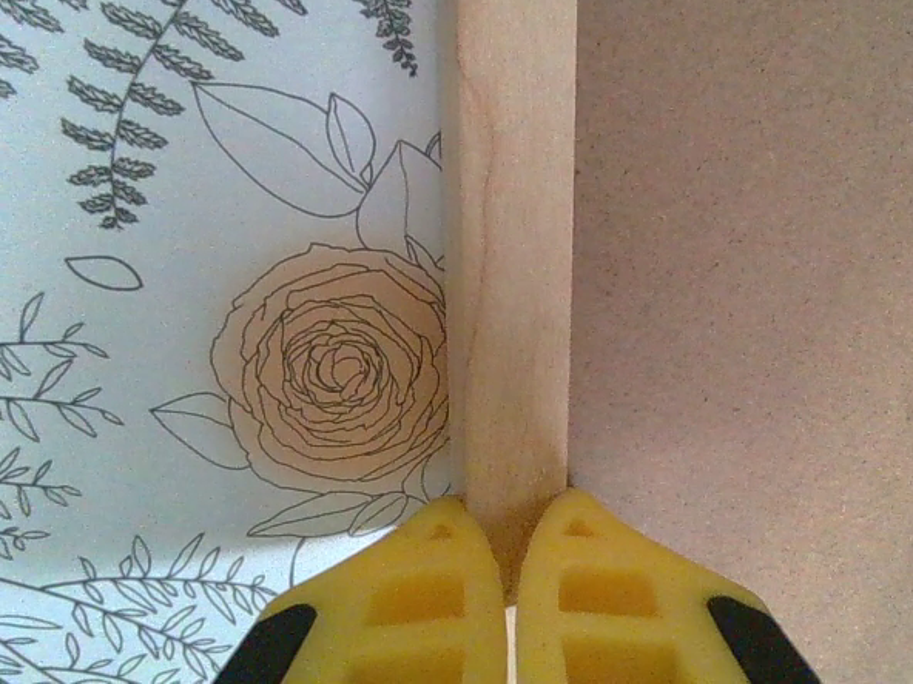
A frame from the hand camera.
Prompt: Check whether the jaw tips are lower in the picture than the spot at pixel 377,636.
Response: no

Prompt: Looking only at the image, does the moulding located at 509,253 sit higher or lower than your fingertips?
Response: higher

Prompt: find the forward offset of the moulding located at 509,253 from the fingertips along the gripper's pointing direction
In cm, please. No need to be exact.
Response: ~1 cm

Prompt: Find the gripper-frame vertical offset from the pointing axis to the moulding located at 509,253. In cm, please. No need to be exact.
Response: up: 4 cm

